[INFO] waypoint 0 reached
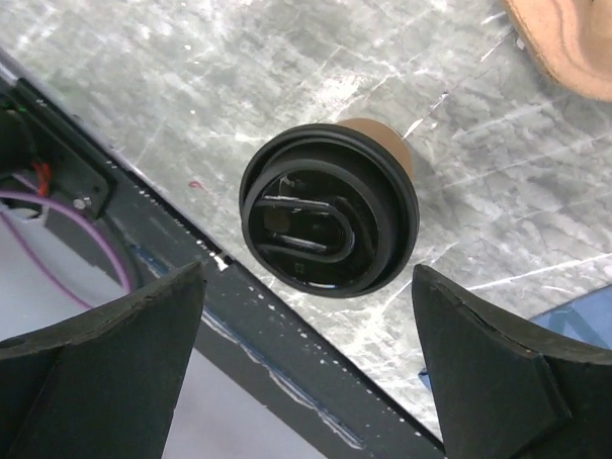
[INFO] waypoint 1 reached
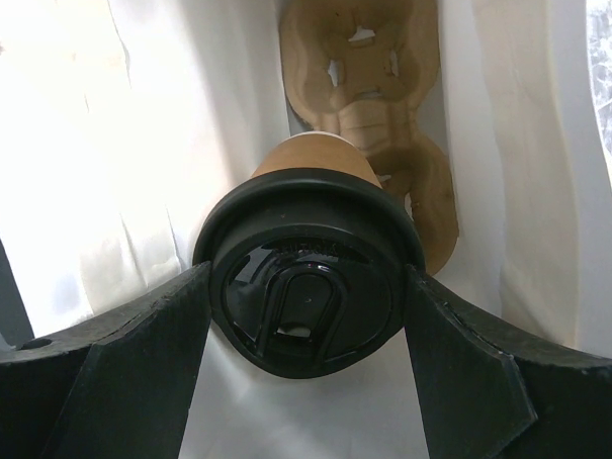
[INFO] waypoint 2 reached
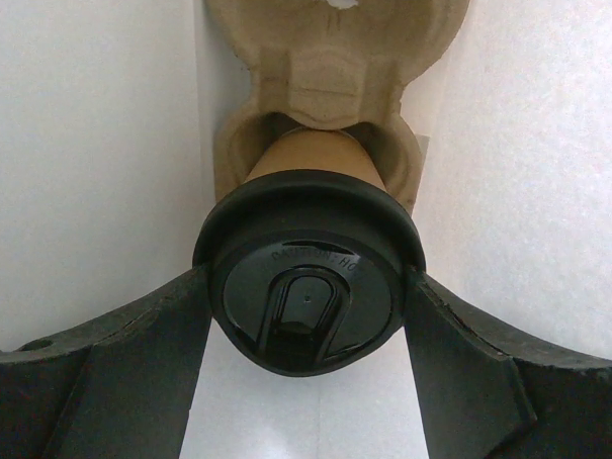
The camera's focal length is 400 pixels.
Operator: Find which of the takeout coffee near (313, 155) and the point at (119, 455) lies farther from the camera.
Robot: The takeout coffee near (313, 155).
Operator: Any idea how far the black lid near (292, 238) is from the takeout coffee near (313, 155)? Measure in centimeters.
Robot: 4.3 centimeters.
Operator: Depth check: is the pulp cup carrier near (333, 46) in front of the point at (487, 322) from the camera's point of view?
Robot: No.
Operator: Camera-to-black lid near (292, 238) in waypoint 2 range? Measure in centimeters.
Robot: 12.1 centimeters.
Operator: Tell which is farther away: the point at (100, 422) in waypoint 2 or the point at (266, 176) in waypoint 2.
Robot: The point at (266, 176) in waypoint 2.
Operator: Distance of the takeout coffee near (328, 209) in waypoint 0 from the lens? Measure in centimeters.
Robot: 17.3 centimeters.
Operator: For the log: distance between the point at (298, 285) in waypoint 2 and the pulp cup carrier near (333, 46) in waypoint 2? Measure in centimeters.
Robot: 9.4 centimeters.
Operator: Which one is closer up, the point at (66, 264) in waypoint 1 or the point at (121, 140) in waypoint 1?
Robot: The point at (66, 264) in waypoint 1.
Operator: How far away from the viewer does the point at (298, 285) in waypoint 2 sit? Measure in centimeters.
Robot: 13.2 centimeters.
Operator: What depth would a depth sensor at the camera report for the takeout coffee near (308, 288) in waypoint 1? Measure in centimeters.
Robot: 13.9 centimeters.
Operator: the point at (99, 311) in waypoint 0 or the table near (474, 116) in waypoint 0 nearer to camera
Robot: The point at (99, 311) in waypoint 0.
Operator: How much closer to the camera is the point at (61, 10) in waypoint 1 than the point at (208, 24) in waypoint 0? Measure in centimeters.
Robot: 14.9 centimeters.
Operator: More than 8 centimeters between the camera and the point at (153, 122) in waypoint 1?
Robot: Yes.
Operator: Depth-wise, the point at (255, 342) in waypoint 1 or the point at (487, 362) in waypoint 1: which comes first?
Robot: The point at (487, 362) in waypoint 1.
